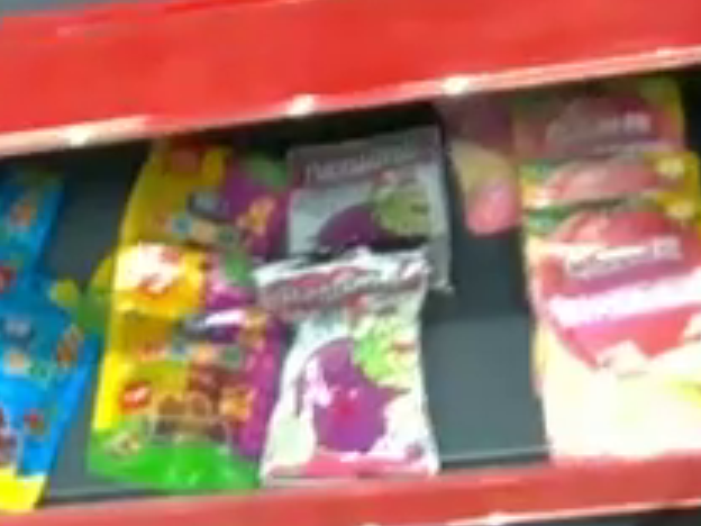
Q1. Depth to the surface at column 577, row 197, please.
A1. 72.5 centimetres

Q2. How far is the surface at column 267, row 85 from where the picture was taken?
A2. 33.3 centimetres

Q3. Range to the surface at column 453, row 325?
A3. 72.6 centimetres

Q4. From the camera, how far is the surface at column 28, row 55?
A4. 32.6 centimetres

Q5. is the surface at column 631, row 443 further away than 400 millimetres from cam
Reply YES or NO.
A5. YES

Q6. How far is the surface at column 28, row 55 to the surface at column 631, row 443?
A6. 46.7 centimetres

